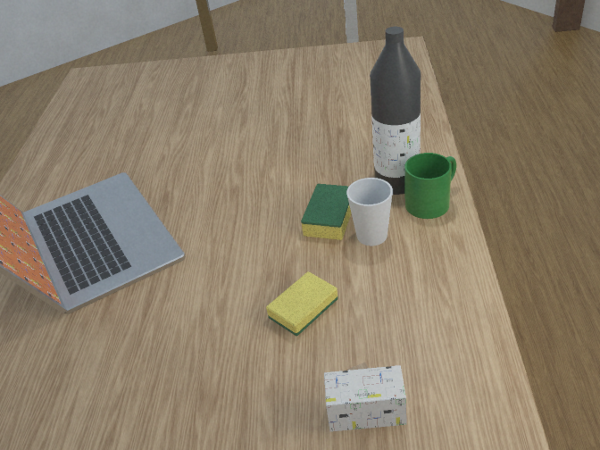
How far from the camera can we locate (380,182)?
1095 millimetres

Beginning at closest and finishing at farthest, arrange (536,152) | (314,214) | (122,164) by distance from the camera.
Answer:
(314,214) → (122,164) → (536,152)

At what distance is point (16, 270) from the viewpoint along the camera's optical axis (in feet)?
3.313

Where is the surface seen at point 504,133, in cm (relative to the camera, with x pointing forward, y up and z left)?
(262.3, 38.0, -84.8)

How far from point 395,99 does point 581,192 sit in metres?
1.479

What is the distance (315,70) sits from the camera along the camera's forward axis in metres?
1.639

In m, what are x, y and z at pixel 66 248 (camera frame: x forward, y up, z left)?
(1.188, -0.044, 0.430)

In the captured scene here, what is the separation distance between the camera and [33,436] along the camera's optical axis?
903 mm

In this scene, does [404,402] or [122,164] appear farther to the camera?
[122,164]

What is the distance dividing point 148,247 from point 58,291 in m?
0.168

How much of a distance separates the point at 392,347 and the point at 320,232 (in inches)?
10.83

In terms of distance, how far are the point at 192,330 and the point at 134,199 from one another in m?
0.379

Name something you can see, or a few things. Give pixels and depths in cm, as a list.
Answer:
- sponge (302, 303): 99.8 cm
- cup (370, 215): 106.1 cm
- laptop (63, 237): 121.3 cm
- box (365, 398): 81.2 cm

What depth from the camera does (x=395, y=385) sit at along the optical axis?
821 millimetres

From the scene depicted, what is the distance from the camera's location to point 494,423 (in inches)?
32.74

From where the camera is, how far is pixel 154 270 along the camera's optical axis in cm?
112.2

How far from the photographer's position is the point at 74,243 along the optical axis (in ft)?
3.927

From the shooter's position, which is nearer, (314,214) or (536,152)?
(314,214)
